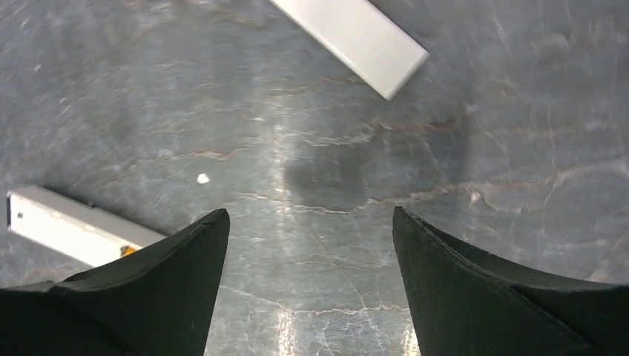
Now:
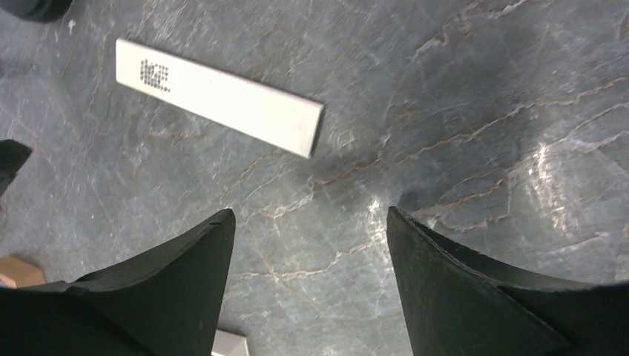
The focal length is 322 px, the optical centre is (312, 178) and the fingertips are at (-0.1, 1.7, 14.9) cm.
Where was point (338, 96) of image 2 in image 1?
[446, 50]
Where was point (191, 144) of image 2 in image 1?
[243, 31]
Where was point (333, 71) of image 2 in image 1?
[452, 22]
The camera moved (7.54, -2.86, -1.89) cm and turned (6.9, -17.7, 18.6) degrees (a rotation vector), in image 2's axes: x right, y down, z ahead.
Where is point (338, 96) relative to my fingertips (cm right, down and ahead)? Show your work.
Match in image 1: (446, 50)
Lens distortion: small
With the camera's turn undone = (446, 50) rotated by (-6.9, 17.7, -18.6) degrees = (519, 18)
Shift in x = 519 - 338 = 181 px
Pixels from centre = 519 - 312 = 207 px
Depth = (focal length * move right - pixels from centre * move ahead) / shift = (322 * 7.54 - 207 * (-1.89)) / 181 = (2427.88 - (-391.23)) / 181 = 2819.11 / 181 = 15.6 cm
Right of the camera = (x - centre x) * depth / focal length = (338 - 312) * 15.6 / 322 = 1.3 cm
Down from the camera = (y - centre y) * depth / focal length = (96 - 178) * 15.6 / 322 = -4.0 cm
Offset = (right, down, depth) - fingertips = (1.3, -4.0, 15.6) - (-0.1, 1.7, 14.9) = (1.4, -5.7, 0.7) cm
If I closed now, would that point be between the fingertips? no
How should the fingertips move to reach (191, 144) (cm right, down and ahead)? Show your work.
Match in image 1: (243, 31)
Lens distortion: small
With the camera's turn undone = (243, 31) rotated by (-6.9, 17.7, -18.6) degrees = (309, 91)
Shift in x = 309 - 191 = 118 px
Pixels from centre = 309 - 312 = -3 px
Depth = (focal length * move right - pixels from centre * move ahead) / shift = (322 * 7.54 - (-3) * (-1.89)) / 118 = (2427.88 - 5.67) / 118 = 2422.21 / 118 = 20.5 cm
Right of the camera = (x - centre x) * depth / focal length = (191 - 312) * 20.5 / 322 = -7.7 cm
Down from the camera = (y - centre y) * depth / focal length = (144 - 178) * 20.5 / 322 = -2.2 cm
Offset = (right, down, depth) - fingertips = (-7.7, -2.2, 20.5) - (-0.1, 1.7, 14.9) = (-7.6, -3.9, 5.6) cm
If I closed now, would that point be between the fingertips? no
